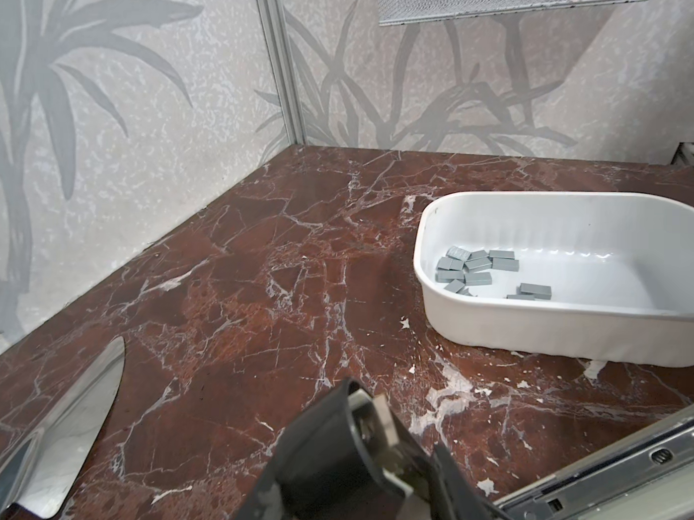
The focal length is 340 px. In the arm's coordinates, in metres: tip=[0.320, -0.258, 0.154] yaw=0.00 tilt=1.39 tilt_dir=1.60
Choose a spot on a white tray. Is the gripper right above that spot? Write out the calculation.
White tray: at (635, 260)
Going straight down, the gripper lands at: (357, 468)
Offset right in the picture ≈ 0.265 m
Offset up in the picture ≈ 0.231 m
Picture right, in the arm's axes = (cos(yaw), sin(yaw)) = (cos(0.00), sin(0.00)) = (1.000, 0.000)
Picture up, in the arm's axes = (-sin(yaw), cos(yaw)) = (0.000, 1.000)
Move = offset right · picture right + offset up · picture up = 0.265 · (1.000, 0.000) + 0.231 · (0.000, 1.000) = (0.265, 0.231) m
Goal = tip + move = (0.320, -0.258) + (0.265, 0.231) = (0.585, -0.027) m
Length of the move = √(0.265² + 0.231²) = 0.352 m
Lined up (within 0.02 m)? 0.352 ≥ 0.02, so no
